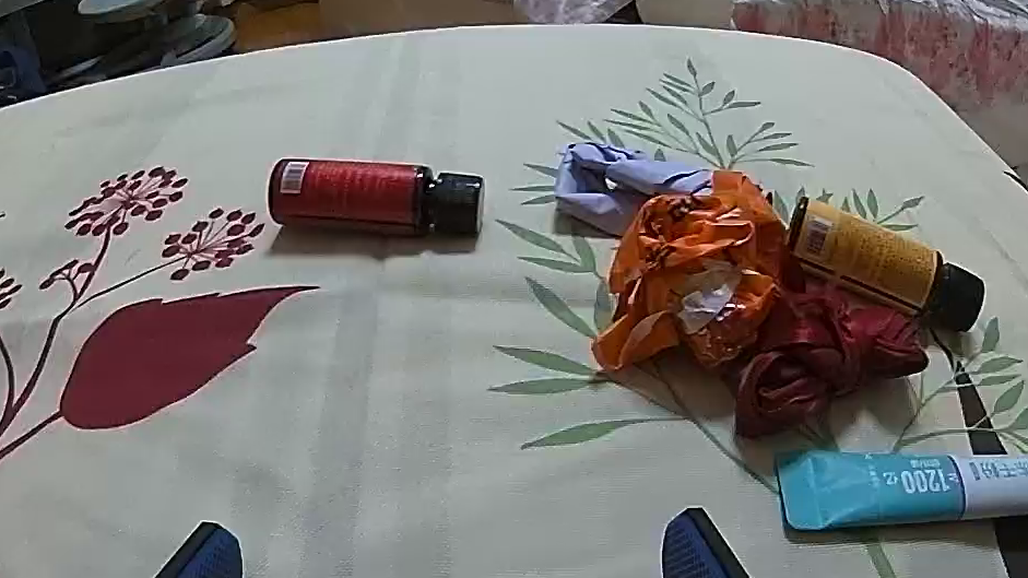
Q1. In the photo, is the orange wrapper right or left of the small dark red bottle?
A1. right

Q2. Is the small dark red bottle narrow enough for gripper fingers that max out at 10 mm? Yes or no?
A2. no

